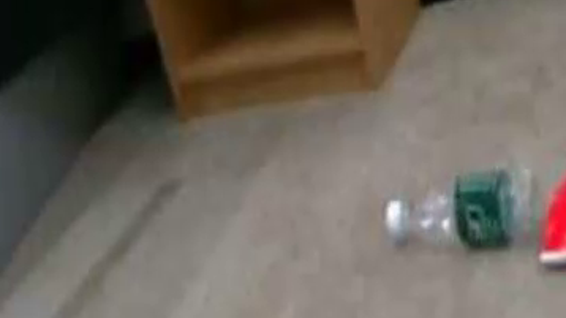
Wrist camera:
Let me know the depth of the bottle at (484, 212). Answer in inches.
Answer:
It's roughly 33.9 in from the lens.
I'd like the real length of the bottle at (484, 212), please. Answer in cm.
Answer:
Maybe 17.6 cm.
